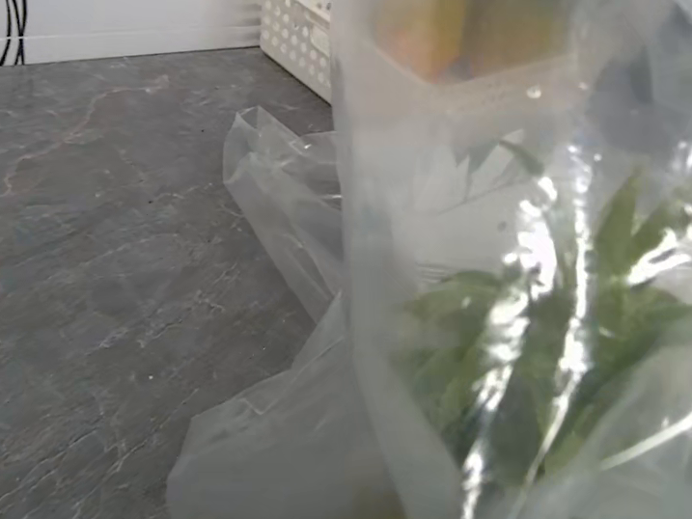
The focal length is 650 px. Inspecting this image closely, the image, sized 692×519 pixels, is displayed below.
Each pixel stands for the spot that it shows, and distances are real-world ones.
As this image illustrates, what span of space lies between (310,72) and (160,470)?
0.385 m

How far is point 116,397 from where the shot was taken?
0.371 metres

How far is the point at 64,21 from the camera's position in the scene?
2.048 feet

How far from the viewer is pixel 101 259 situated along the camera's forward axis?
1.444ft

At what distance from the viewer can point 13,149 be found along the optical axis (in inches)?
19.84

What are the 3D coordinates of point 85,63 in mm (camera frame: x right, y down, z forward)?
(-222, -166, 608)

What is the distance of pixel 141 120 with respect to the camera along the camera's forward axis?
0.556 m

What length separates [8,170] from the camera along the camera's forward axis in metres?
0.487

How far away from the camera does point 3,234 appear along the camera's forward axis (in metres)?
0.443

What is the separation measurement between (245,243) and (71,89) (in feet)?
0.732

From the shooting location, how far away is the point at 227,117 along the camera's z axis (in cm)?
58.2

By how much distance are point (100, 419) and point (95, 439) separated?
11 millimetres

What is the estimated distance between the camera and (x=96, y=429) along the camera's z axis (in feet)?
1.171

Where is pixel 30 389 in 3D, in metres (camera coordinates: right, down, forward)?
(-0.151, 0.057, 0.369)

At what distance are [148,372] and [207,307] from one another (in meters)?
0.055

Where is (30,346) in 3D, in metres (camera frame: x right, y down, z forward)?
(-0.160, 0.039, 0.387)
